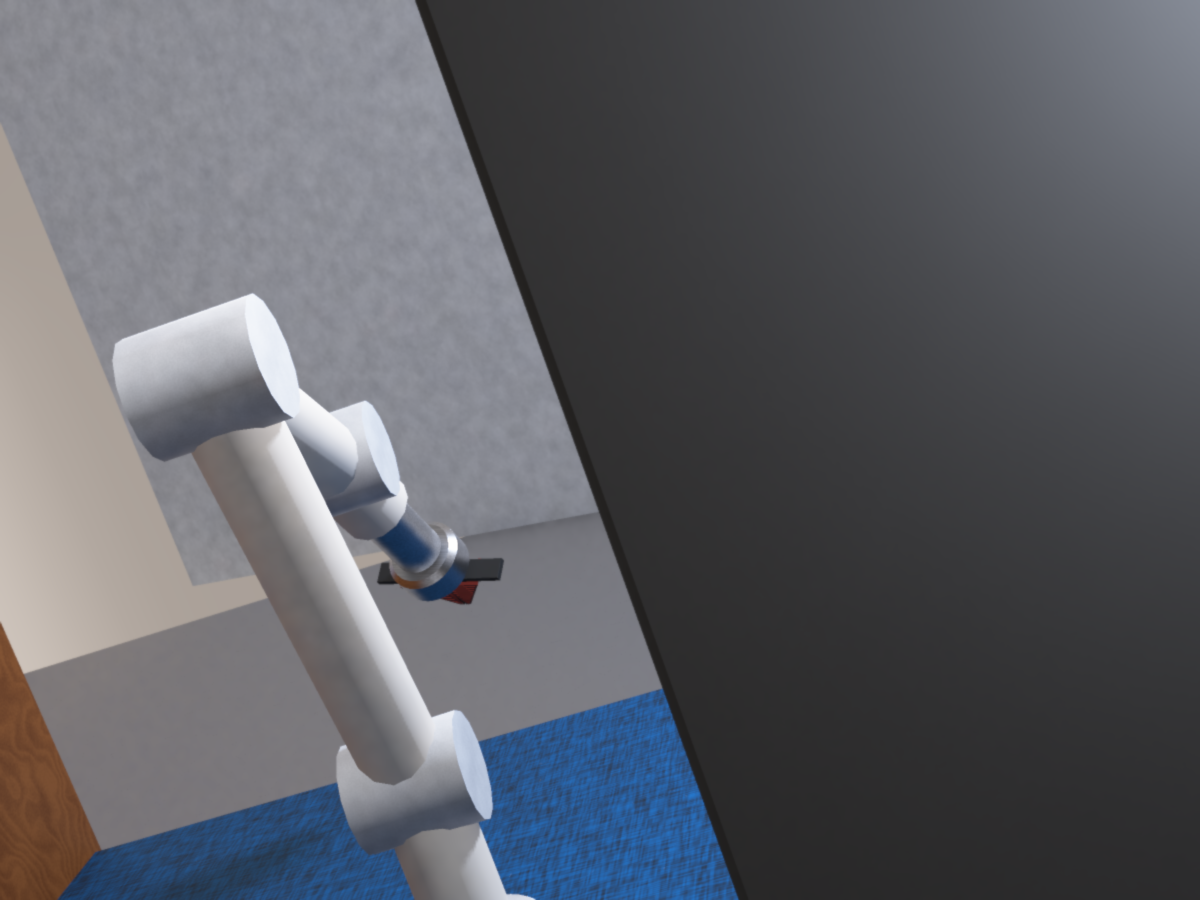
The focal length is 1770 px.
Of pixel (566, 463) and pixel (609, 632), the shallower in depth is pixel (609, 632).
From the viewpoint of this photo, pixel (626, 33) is 0.6 meters away.
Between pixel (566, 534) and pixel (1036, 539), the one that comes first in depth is pixel (1036, 539).
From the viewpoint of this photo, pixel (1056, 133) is 0.5 meters away.
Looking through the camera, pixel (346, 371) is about 5.7 meters away.
